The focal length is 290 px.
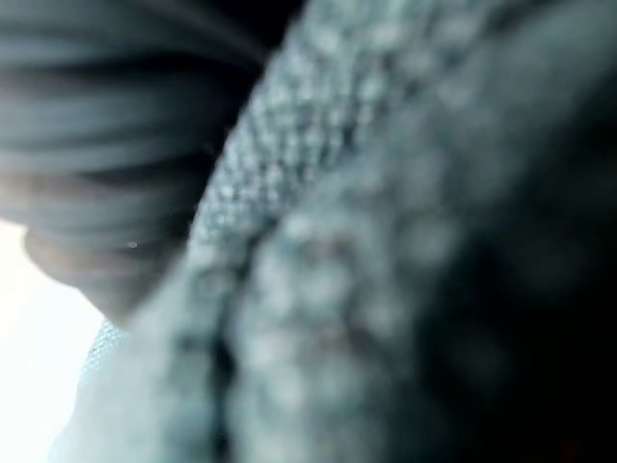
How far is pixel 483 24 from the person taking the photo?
0.043 metres

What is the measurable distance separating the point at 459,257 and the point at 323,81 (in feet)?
0.148

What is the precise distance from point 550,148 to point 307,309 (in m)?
0.056

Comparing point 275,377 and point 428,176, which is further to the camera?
point 275,377

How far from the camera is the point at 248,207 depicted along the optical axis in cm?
6.9

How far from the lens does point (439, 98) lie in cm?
4.8

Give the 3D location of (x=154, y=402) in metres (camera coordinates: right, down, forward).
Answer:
(-0.041, 0.044, 0.081)

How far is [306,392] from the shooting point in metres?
0.066

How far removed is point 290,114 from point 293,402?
0.065 metres

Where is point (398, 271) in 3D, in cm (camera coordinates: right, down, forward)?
(1.6, 0.4, 4.7)

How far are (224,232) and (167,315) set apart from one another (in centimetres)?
2.2

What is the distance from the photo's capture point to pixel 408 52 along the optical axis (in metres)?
0.052

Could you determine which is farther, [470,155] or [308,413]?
[308,413]

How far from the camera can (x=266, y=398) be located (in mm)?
69

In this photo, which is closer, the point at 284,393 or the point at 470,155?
the point at 470,155

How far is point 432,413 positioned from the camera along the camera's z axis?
0.057 metres

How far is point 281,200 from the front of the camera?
0.065 meters

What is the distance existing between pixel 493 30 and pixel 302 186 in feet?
0.130

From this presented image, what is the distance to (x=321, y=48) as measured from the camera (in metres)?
0.063

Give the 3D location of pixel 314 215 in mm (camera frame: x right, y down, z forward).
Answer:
(3, -6, 58)

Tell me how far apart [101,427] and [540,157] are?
0.128 metres
